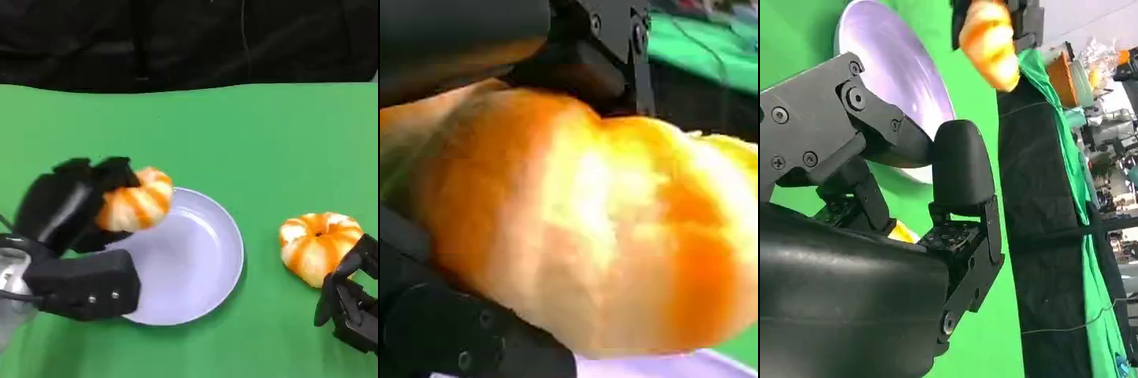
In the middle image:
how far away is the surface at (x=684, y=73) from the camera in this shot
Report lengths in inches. I'd estimate 30.3 in.
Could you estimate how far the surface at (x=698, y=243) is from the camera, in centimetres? About 11.3 cm from the camera.
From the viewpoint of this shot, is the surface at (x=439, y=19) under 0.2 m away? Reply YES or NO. YES
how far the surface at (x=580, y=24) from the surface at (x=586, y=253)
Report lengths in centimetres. It's about 4.5 cm.
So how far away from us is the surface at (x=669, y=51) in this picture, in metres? 0.765 m or so.
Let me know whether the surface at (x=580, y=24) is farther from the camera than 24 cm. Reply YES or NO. NO
